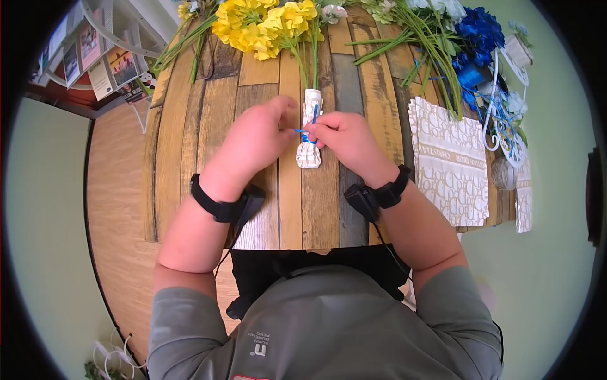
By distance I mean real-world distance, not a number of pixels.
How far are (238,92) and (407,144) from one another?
14.34 inches

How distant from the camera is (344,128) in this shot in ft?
0.870

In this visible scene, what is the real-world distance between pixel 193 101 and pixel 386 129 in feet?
1.355

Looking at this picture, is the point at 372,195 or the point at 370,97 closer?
the point at 372,195

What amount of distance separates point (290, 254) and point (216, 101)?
402 millimetres

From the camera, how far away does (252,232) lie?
1.141 ft

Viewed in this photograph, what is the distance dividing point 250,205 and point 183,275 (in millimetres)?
166

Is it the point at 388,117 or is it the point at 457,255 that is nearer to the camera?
the point at 457,255

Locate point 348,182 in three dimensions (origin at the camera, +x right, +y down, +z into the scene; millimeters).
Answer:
(81, -26, 350)

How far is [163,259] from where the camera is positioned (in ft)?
0.828

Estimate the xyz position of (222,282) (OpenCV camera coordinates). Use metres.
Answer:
(-0.524, 0.545, 1.086)

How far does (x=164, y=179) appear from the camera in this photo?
0.338 m

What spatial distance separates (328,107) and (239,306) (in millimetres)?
554

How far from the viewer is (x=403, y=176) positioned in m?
0.274

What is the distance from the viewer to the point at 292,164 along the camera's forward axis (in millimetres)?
347

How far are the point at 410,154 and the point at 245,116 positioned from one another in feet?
1.057

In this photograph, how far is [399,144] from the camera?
13.90 inches

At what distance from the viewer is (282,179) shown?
13.68 inches

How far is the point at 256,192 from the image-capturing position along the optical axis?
0.980 ft

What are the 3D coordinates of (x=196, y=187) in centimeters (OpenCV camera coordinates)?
(-15.9, -1.4, 25.8)
